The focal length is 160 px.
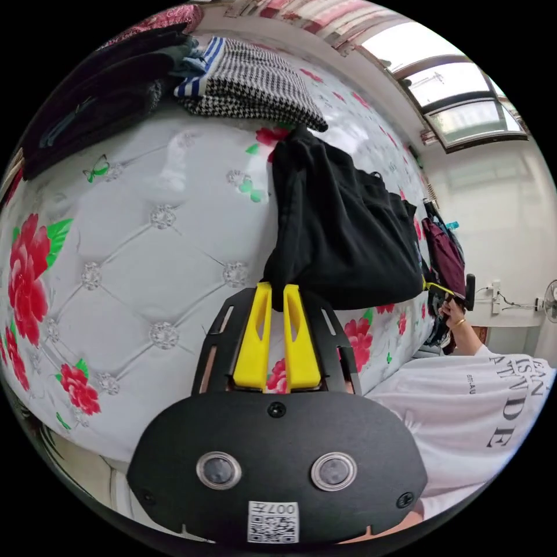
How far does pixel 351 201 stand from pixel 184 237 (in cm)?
25.9

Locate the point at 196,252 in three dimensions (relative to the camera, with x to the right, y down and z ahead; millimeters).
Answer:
(-99, -35, 175)

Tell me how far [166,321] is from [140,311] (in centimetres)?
3.4

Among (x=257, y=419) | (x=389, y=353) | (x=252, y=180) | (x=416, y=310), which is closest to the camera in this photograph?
(x=257, y=419)

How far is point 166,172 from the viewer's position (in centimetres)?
15.3

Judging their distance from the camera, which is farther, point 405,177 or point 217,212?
point 405,177

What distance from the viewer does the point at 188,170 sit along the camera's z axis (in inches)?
6.59

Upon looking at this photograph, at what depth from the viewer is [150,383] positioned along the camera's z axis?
0.439 feet

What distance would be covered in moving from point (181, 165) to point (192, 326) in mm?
212

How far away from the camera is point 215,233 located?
0.611ft

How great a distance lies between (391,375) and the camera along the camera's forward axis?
37.8cm

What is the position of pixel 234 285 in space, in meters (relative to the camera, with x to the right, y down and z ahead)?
(-0.057, 0.003, 0.195)

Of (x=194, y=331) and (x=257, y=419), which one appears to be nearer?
(x=257, y=419)

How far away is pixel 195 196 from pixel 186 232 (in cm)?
5.1

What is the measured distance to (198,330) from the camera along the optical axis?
17.1cm

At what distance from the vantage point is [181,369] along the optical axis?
0.511ft

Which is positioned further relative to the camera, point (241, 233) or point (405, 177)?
point (405, 177)

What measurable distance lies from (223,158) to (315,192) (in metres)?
0.149

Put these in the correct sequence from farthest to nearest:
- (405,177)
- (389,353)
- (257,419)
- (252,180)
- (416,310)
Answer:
(405,177) > (416,310) > (389,353) > (252,180) > (257,419)

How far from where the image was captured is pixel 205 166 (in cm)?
17.9

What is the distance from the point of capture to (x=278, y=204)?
23.1cm

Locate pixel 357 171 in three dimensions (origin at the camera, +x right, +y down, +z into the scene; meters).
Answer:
(0.185, -0.267, 0.311)

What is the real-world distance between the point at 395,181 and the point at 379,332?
644mm
